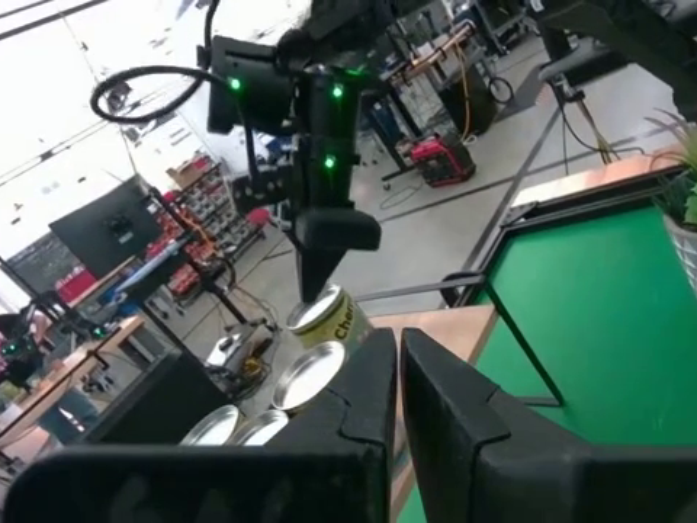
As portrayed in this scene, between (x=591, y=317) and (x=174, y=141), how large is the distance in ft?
17.896

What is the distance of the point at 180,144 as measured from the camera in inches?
211.60

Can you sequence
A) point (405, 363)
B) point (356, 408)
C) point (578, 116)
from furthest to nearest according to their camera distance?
point (578, 116)
point (405, 363)
point (356, 408)

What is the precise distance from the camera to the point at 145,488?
0.035 m

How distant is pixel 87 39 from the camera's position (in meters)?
4.656

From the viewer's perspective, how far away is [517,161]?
11.402 feet

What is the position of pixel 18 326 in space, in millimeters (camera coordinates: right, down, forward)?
(-1990, 390, 2832)

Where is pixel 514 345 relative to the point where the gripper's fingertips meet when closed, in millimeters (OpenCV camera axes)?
(208, 90, 507)

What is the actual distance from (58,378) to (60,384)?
0.129m

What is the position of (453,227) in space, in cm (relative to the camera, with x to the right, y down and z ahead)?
(72.7, -23.5, 324.0)

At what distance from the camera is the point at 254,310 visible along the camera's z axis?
12.971 feet

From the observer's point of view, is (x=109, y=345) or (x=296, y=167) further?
(x=109, y=345)

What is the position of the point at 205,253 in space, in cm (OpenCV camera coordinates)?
(-111.6, -6.2, 369.4)

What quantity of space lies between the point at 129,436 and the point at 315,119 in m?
2.476

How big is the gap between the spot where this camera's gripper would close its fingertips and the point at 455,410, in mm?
43

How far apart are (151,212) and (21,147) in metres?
2.051

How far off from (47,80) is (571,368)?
17.543 ft

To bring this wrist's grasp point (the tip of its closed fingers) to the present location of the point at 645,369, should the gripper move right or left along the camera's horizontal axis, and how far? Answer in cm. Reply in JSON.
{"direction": "right", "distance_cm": 29.2}

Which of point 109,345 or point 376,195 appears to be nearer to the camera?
point 109,345

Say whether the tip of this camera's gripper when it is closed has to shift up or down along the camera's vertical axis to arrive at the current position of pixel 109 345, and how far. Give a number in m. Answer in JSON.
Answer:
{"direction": "down", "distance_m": 0.464}

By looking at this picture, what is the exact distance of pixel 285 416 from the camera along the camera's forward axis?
328 mm

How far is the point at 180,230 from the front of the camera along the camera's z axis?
3.525m

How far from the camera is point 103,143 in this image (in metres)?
4.795

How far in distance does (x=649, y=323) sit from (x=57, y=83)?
538.8 centimetres

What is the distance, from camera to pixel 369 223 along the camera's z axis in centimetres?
36.7

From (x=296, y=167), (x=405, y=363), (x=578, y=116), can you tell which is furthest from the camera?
(x=578, y=116)

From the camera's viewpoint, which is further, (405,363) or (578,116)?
(578,116)
